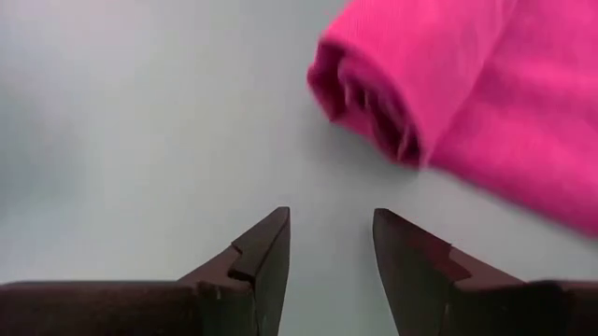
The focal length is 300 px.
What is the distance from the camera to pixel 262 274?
0.209 ft

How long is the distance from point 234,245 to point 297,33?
12.5 centimetres

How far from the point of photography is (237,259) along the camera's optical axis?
6.7 centimetres

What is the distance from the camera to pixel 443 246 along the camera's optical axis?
0.073 meters

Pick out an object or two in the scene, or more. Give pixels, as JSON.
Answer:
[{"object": "roll", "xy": [368, 98]}]

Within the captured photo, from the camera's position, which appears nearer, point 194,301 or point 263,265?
point 194,301

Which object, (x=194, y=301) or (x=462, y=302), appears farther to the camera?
(x=462, y=302)

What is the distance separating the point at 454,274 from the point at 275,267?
41mm

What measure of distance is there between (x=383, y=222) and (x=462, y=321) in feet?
0.131

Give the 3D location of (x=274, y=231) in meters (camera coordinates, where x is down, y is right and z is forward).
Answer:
(0.017, -0.008, 0.084)

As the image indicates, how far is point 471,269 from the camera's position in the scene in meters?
0.063

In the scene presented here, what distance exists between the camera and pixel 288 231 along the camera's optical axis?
0.093m

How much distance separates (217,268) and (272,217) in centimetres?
3.4

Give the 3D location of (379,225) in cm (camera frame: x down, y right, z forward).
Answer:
(1.8, 2.4, 9.6)

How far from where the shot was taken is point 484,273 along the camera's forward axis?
2.40 inches

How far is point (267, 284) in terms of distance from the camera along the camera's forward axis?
69 millimetres

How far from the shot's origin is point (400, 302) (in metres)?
0.081
